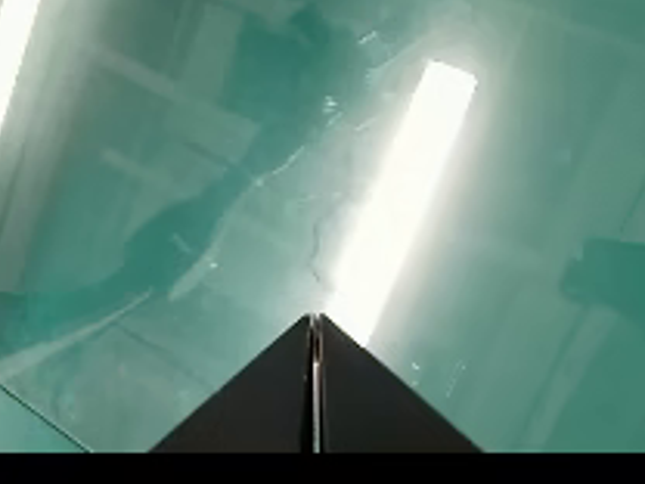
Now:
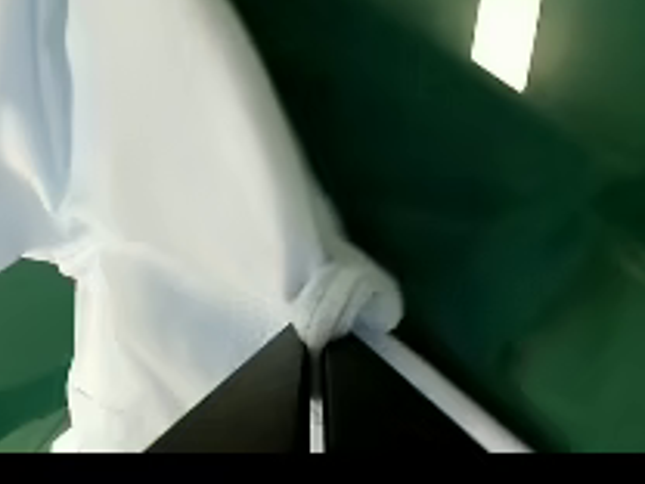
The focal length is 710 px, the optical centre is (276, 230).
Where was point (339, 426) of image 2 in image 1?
on the gripper
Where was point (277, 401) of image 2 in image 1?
on the gripper
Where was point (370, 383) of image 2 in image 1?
on the gripper
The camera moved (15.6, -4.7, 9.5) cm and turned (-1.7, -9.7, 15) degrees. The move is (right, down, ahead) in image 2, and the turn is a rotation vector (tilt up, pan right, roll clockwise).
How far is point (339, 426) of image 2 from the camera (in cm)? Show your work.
Match in image 1: it moves with the camera, so can't triangulate
Depth ≈ 11.3 cm
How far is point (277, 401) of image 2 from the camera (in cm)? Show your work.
Match in image 1: it moves with the camera, so can't triangulate
Depth ≈ 12.0 cm
